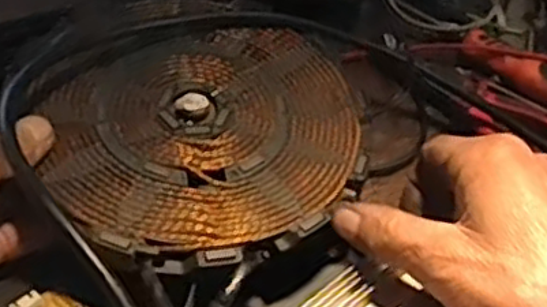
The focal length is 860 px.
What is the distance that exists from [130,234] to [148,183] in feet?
0.100

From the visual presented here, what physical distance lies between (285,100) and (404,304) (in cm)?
13.5

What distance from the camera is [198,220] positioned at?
400mm

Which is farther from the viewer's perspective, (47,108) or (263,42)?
(263,42)

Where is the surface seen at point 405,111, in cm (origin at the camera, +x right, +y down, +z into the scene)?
(8.2, -2.6, 53.0)

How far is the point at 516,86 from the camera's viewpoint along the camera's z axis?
538mm

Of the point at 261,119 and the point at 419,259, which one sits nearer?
the point at 419,259

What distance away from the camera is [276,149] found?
0.433 metres

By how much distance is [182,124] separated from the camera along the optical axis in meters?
0.434

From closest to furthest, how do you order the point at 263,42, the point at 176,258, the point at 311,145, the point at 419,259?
the point at 419,259 → the point at 176,258 → the point at 311,145 → the point at 263,42

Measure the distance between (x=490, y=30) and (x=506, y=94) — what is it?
0.070 m

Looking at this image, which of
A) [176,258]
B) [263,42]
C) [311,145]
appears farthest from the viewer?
[263,42]

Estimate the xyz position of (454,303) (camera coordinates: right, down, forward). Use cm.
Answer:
(7.4, 6.1, 34.3)

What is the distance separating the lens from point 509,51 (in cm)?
53.8

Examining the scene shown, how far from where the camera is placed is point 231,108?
44.8cm

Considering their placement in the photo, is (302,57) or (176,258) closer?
(176,258)

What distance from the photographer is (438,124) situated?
51.5 cm

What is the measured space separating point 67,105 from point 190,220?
3.44 inches

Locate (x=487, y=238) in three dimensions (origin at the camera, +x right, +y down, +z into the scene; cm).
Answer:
(8.6, 3.4, 33.8)

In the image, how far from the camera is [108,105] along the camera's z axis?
43.6 centimetres

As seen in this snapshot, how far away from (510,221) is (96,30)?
0.814 ft

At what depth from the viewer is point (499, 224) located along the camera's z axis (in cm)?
33.7

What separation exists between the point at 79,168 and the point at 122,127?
3.2cm
